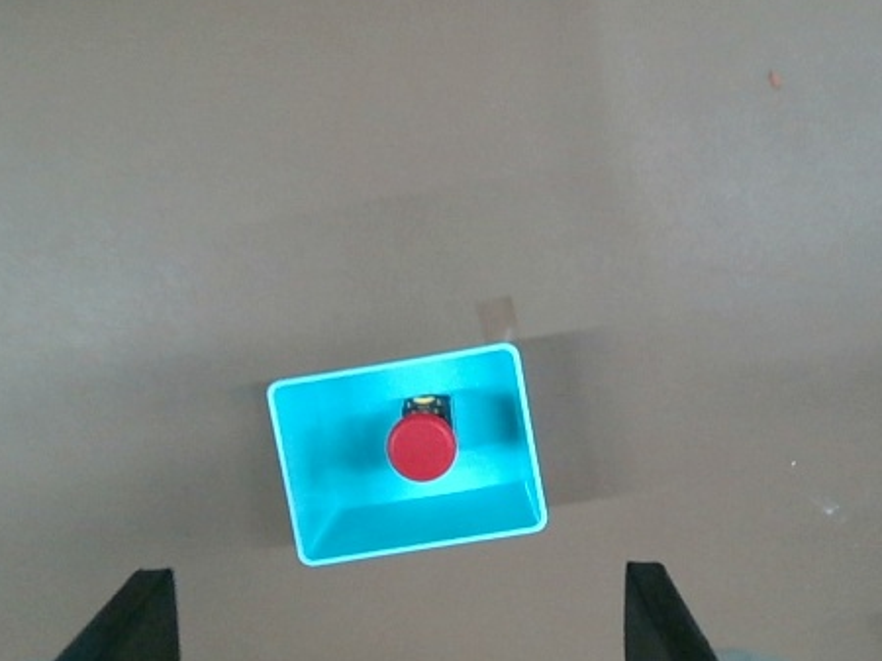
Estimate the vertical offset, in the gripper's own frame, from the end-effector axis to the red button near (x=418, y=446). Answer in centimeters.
Move 4.0cm down.
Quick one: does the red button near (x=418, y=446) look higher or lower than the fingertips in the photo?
In the photo, the red button near (x=418, y=446) appears higher than the fingertips.
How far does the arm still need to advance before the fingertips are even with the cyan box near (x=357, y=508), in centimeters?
31.8cm or so.
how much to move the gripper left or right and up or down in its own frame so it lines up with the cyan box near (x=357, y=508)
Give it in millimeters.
It's 52mm left and 103mm down.
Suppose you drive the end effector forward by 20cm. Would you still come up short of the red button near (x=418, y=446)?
Yes.
